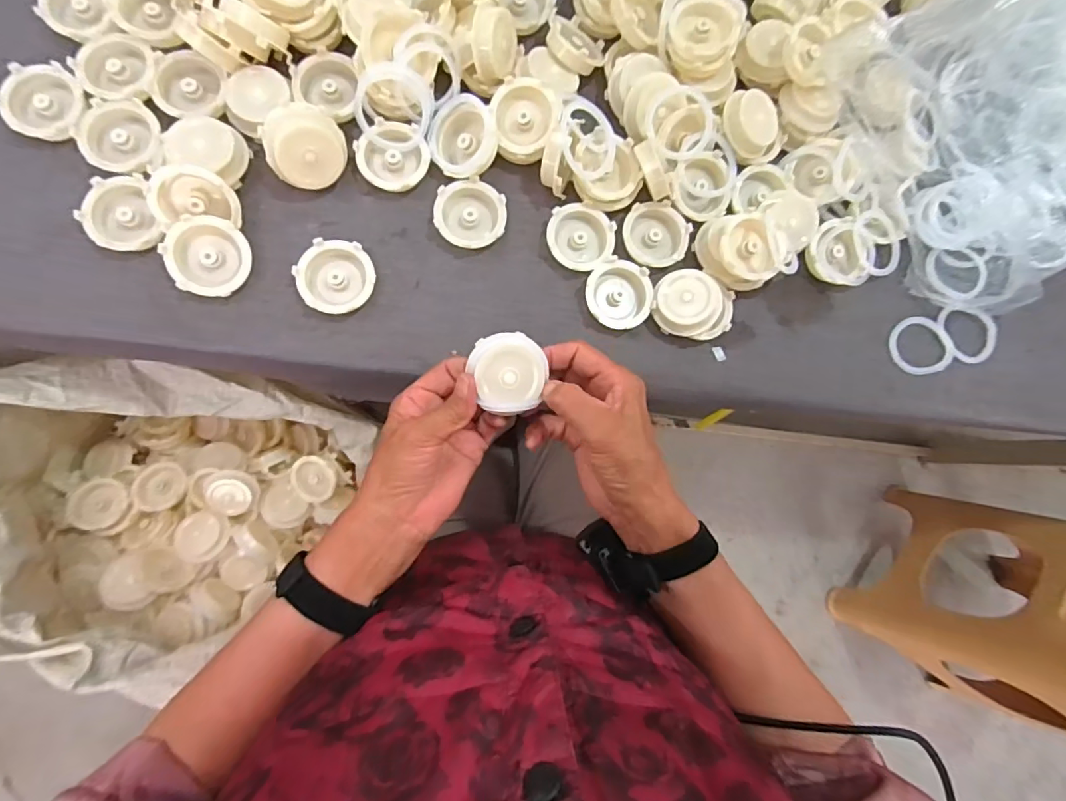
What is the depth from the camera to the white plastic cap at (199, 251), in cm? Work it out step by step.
Opposite edges: (157, 252), (252, 252)
True size across the line of sight ≈ 7.3 cm
Size in the image = 252 − 157 = 95 px
Focal length ≈ 510 px
Distance from the camera = focal length × true size / size in the image = 510 × 7.3 / 95 = 39.2 cm
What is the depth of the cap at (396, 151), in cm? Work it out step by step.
Opposite edges: (354, 155), (430, 156)
True size across the line of sight ≈ 6.4 cm
Size in the image = √((430 − 354)² + (156 − 155)²) = 76 px
Distance from the camera = focal length × true size / size in the image = 510 × 6.4 / 76 = 42.9 cm
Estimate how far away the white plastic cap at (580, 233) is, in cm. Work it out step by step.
Opposite edges: (545, 237), (615, 237)
True size across the line of sight ≈ 6.0 cm
Size in the image = 615 − 545 = 70 px
Distance from the camera = focal length × true size / size in the image = 510 × 6.0 / 70 = 43.7 cm
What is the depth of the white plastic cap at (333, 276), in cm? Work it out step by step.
Opposite edges: (292, 275), (376, 275)
True size across the line of sight ≈ 6.8 cm
Size in the image = 376 − 292 = 84 px
Distance from the camera = focal length × true size / size in the image = 510 × 6.8 / 84 = 41.3 cm
